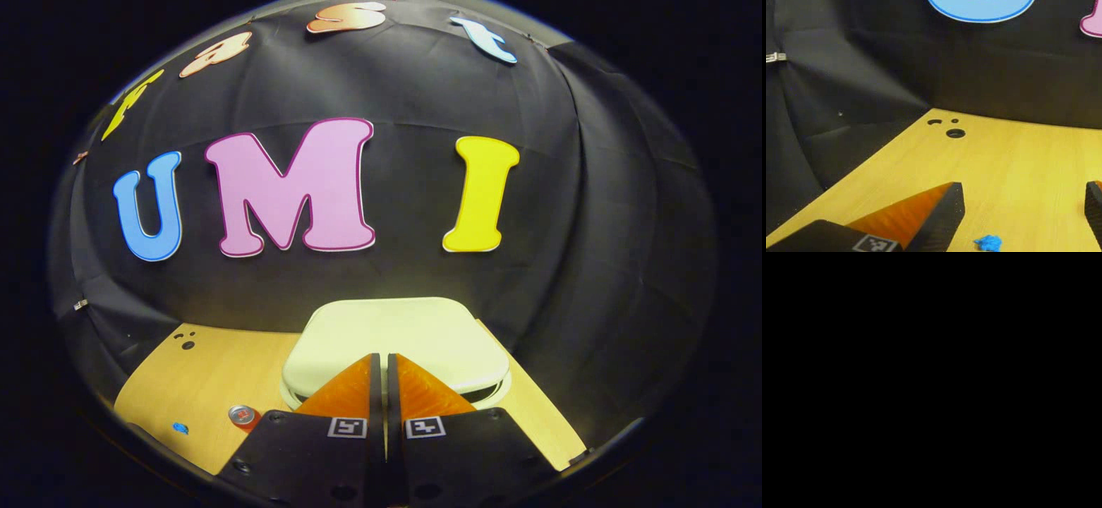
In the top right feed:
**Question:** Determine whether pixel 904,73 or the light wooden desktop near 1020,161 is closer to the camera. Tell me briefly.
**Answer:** The light wooden desktop near 1020,161, I think.

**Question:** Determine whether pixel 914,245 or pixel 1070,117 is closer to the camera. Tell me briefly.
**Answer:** Pixel 914,245, I think.

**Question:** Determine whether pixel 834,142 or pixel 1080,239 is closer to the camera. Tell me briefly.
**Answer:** Pixel 1080,239, I think.

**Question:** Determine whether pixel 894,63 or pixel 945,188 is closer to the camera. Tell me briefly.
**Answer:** Pixel 945,188, I think.

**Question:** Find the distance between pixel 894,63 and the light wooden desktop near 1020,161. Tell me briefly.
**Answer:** approx 18.5 in

